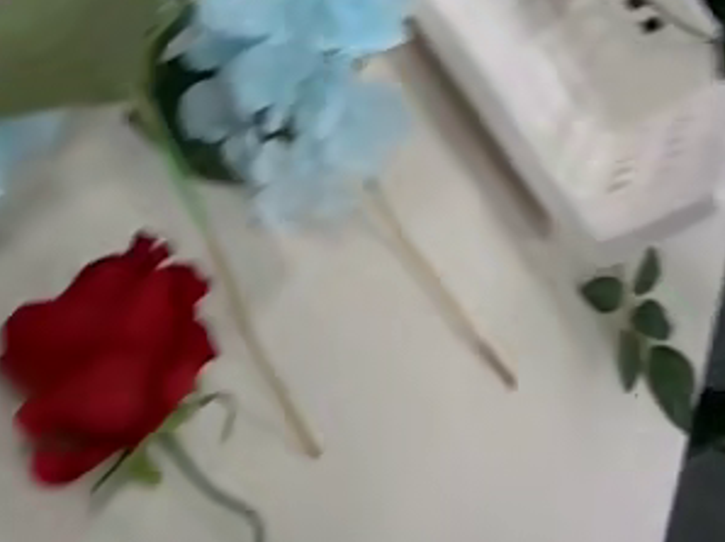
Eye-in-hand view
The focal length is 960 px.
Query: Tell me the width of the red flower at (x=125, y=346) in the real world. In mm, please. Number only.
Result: 75
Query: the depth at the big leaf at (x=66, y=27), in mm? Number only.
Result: 311
